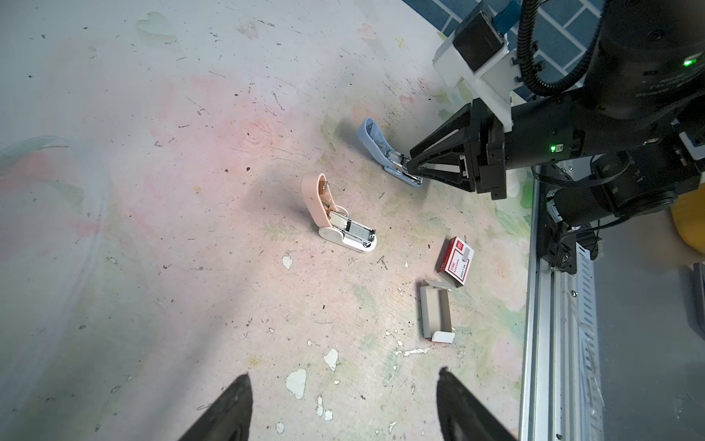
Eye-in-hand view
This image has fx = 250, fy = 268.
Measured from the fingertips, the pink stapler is 0.174m away.
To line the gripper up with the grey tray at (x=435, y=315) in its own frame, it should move 0.106m right and 0.106m down.
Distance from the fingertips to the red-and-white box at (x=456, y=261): 0.248m.
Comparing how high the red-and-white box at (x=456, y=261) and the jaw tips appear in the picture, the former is higher.
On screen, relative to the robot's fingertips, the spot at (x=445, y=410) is lower.
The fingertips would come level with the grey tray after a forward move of 0.149m.
